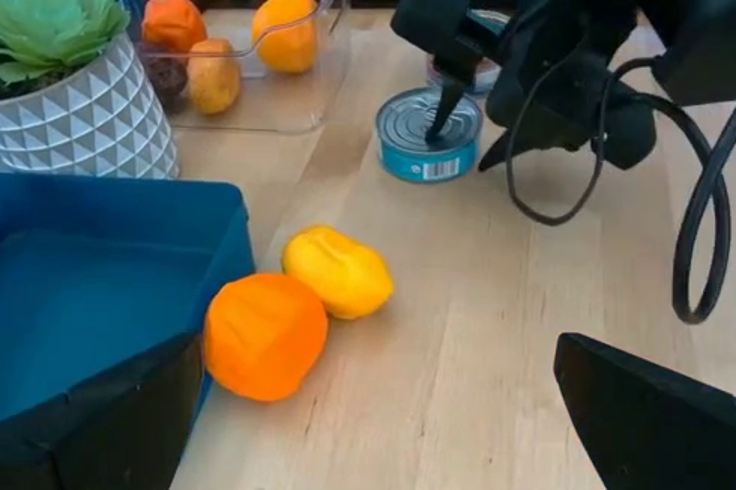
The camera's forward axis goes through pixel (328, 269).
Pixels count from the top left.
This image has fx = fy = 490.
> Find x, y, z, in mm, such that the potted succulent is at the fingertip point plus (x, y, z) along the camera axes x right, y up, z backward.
[-211, 165, -243]
